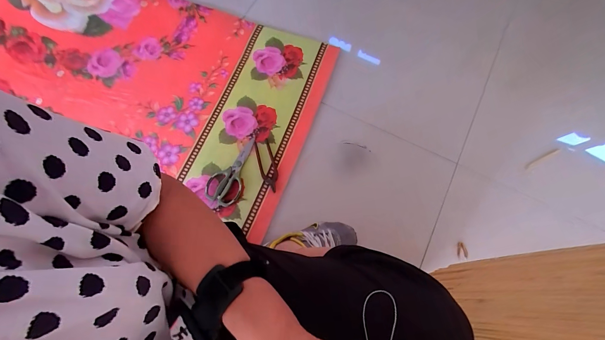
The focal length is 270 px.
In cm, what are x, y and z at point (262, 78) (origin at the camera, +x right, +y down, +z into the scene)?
(-13.2, -30.2, 89.6)

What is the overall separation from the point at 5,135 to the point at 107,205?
8.3 cm

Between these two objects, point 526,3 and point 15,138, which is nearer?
point 15,138

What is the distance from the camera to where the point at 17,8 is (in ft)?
2.824

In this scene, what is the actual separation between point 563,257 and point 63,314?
0.666 metres

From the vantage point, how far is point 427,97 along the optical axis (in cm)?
154.6

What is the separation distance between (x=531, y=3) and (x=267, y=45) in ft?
3.517

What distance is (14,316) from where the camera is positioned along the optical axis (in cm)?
15.3

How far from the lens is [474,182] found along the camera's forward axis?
822 millimetres

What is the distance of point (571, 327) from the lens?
11.91 inches

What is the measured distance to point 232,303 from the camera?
230 mm

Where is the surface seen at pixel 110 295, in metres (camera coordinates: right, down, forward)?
(-0.140, 0.092, 0.200)

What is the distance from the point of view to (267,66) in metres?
0.944

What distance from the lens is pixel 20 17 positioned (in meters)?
0.848

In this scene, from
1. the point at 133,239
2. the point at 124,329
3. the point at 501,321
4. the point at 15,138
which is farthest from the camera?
the point at 501,321

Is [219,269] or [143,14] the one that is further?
[143,14]

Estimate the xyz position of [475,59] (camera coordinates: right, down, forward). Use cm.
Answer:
(86.3, -55.5, 136.4)

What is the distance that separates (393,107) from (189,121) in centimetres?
123.2

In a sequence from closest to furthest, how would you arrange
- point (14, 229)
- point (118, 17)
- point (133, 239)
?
1. point (14, 229)
2. point (133, 239)
3. point (118, 17)

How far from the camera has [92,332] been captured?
0.192 metres

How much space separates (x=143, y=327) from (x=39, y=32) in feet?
3.500

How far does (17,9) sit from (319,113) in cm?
100.5

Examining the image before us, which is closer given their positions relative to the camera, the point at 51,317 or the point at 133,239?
the point at 51,317
